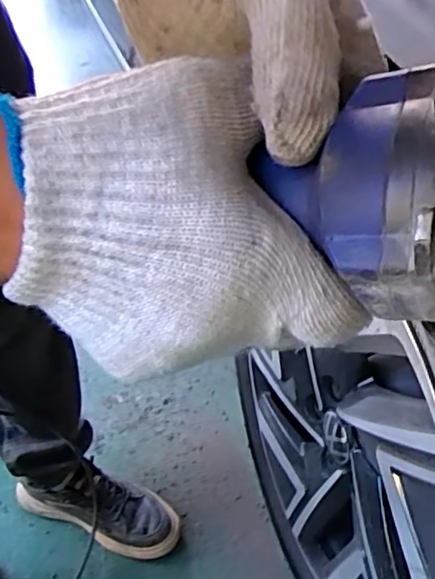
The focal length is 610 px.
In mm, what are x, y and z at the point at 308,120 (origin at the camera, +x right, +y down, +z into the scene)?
(28, -49, 200)

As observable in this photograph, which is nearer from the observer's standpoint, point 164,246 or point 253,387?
point 164,246

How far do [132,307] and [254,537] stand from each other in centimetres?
73.2

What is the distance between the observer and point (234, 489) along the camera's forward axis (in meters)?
0.909

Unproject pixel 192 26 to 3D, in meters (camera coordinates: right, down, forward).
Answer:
(-0.009, -0.094, 0.251)

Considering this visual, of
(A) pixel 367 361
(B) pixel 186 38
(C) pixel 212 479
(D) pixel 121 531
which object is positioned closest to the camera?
(B) pixel 186 38

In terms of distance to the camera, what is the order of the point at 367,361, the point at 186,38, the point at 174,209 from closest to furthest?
the point at 174,209, the point at 186,38, the point at 367,361

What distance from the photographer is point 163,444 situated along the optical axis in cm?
99.0

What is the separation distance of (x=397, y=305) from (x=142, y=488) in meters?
0.763

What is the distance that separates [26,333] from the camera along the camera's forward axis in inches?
26.62

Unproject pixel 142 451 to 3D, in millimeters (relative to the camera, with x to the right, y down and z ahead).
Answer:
(-123, 267, 976)

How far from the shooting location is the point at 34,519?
878 mm

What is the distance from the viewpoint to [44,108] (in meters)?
0.207

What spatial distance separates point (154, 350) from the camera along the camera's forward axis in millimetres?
217

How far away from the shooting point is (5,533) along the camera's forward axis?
2.781 ft

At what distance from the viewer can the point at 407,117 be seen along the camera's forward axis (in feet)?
0.620

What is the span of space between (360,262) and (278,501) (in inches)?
27.51

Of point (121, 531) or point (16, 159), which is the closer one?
point (16, 159)

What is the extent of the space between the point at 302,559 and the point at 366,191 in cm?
68.9

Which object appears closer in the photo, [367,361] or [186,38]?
[186,38]

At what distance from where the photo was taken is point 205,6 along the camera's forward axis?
238 millimetres

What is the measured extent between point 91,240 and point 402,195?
0.095m

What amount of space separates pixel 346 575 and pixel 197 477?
0.374 metres
